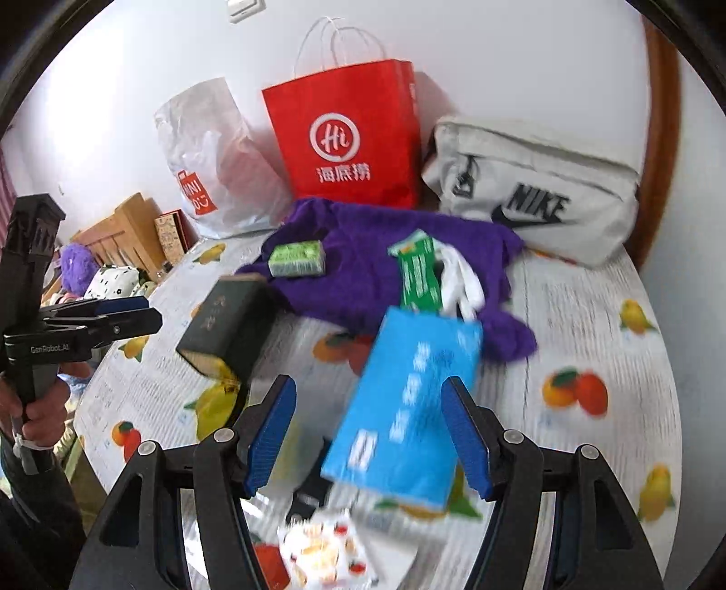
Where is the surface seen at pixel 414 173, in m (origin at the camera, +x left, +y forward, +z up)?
(-0.075, 0.418, 0.221)

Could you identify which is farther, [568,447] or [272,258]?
[272,258]

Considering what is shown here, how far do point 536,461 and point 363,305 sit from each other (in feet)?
0.790

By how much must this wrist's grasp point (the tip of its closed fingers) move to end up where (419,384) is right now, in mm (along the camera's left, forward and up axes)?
(-36, 66, -19)

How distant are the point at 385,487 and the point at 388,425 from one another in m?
0.044

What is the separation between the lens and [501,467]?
0.065 m

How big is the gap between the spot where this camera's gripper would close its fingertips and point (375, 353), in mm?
96

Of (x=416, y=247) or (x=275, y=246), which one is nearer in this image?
(x=416, y=247)

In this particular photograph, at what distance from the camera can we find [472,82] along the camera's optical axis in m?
0.340

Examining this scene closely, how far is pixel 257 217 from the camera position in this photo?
0.480 meters

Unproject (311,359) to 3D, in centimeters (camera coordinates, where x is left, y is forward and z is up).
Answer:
(6.2, 29.9, -5.6)

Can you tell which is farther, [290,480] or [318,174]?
[318,174]

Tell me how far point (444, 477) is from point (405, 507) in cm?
6.2

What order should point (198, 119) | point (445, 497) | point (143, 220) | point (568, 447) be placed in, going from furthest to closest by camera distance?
point (143, 220)
point (198, 119)
point (568, 447)
point (445, 497)

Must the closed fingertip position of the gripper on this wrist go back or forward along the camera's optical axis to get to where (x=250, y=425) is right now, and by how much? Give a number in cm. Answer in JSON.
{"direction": "back", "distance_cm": 4.9}

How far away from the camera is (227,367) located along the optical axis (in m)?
0.254

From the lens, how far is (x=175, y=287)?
450 mm

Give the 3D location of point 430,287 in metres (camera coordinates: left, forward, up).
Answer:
(-0.067, 0.299, 0.023)

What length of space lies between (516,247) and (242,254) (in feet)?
1.489

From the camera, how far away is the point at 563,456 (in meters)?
0.064

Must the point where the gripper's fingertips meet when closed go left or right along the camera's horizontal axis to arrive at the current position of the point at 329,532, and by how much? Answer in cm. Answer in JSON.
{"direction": "left", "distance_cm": 2.9}

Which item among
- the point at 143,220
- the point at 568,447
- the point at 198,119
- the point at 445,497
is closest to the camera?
the point at 445,497

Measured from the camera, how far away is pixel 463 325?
22.6cm

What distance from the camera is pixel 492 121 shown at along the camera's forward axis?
30.4cm

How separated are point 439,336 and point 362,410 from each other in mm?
85

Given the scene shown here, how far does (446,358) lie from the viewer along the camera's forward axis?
20.6cm

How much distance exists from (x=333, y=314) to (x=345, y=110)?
1.002 feet
